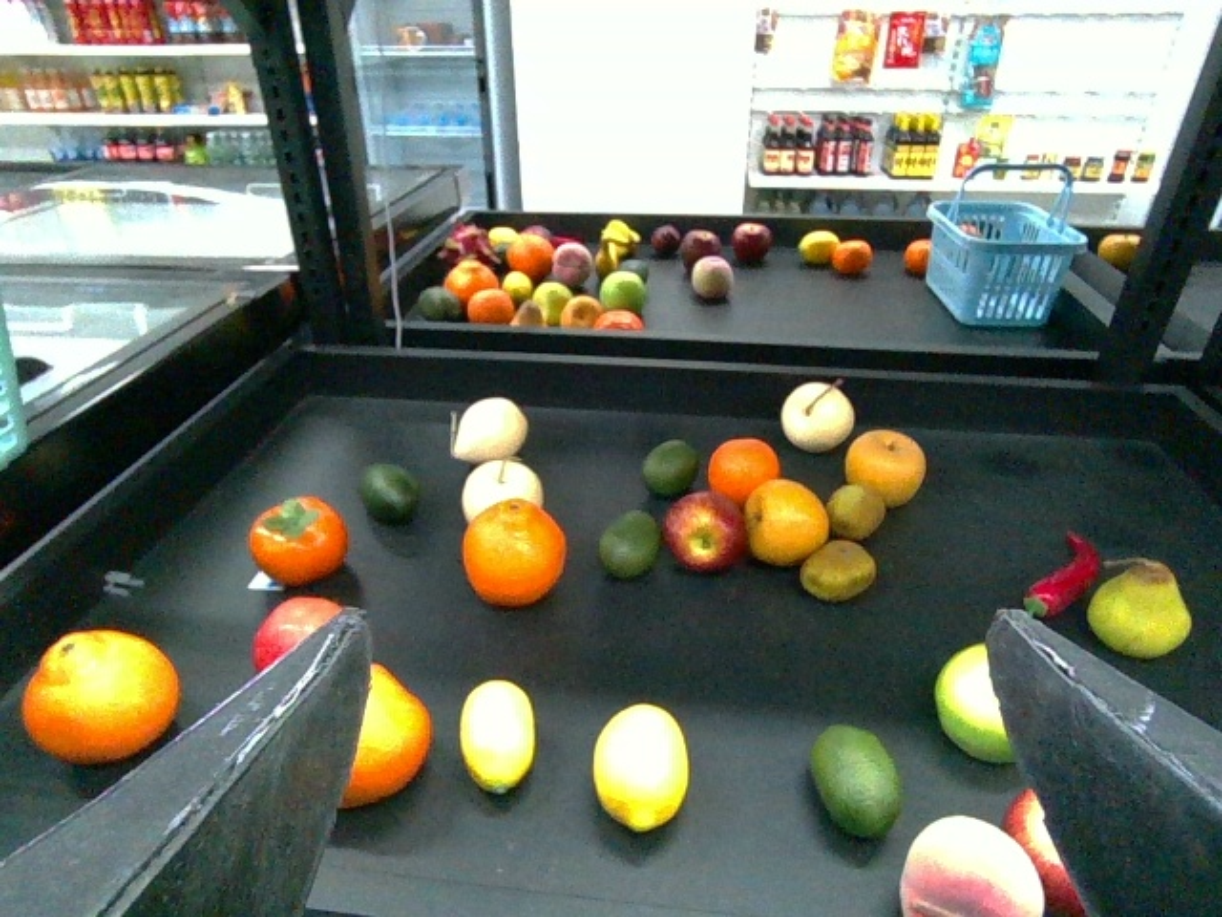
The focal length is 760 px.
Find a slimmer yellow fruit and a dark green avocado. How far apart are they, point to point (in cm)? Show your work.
Slimmer yellow fruit: at (499, 734), depth ≈ 54.0 cm
Dark green avocado: at (858, 776), depth ≈ 51.5 cm
Gap in the image plane ≈ 24.9 cm
Depth gap = 54.0 − 51.5 = 2.5 cm
Distance = √(gap in the image plane² + depth gap²) = √(24.9² + 2.5²) = 25.0 cm
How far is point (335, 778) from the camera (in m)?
0.090
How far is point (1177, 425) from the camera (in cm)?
97.6
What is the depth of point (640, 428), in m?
1.032
